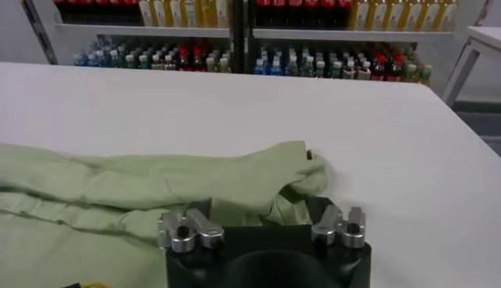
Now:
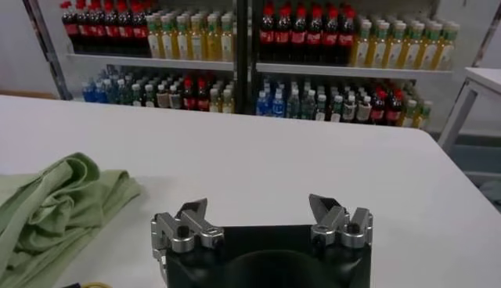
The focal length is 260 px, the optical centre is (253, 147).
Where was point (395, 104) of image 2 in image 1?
[395, 69]
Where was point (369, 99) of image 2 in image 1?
[368, 64]
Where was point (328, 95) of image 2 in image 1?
[327, 62]
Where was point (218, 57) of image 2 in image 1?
[213, 23]
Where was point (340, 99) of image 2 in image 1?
[339, 65]
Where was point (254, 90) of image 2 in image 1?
[251, 58]
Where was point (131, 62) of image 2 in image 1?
[123, 31]
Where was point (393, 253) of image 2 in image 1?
[394, 191]
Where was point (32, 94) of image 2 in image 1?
hidden
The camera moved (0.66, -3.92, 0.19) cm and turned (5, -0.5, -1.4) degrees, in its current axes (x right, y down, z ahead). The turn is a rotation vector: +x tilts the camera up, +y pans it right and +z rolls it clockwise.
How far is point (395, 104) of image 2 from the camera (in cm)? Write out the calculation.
In image 1: (395, 69)
Lens distortion: small
Corrected for the turn = (395, 69) rotated by (-5, 0.5, 1.4) degrees = (396, 96)
Disparity in y = 96 - 104 = -8 px, too small to triangulate
Depth by eye ≈ 124.1 cm
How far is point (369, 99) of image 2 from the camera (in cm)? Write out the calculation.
In image 1: (368, 64)
Lens distortion: small
Corrected for the turn = (368, 64) rotated by (-5, 0.5, 1.4) degrees = (370, 91)
Disparity in y = 91 - 99 = -8 px, too small to triangulate
Depth by eye ≈ 126.1 cm
